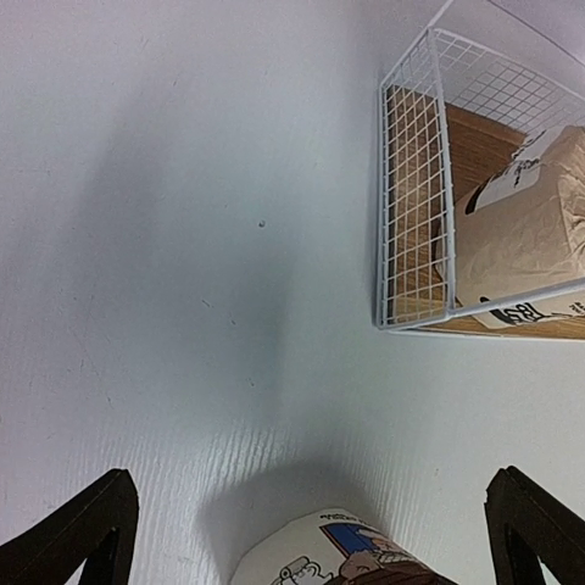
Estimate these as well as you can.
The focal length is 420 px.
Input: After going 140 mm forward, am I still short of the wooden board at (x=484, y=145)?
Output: Yes
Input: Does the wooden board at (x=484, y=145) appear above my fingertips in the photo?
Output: Yes
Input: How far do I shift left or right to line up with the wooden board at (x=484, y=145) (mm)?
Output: Right: 146 mm
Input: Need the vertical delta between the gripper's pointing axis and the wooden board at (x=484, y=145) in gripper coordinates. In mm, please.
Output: Up: 58 mm
